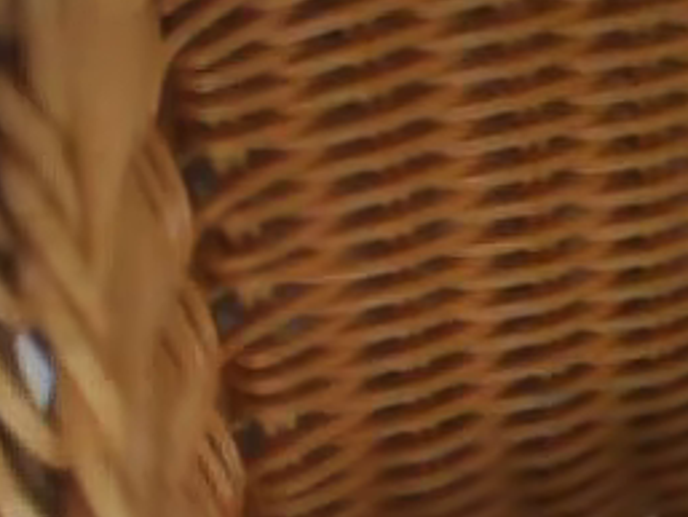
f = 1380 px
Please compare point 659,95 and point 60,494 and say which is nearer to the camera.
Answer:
point 60,494
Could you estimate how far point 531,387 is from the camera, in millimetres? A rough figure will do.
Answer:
220 millimetres
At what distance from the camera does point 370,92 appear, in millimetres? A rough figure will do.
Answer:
193 millimetres
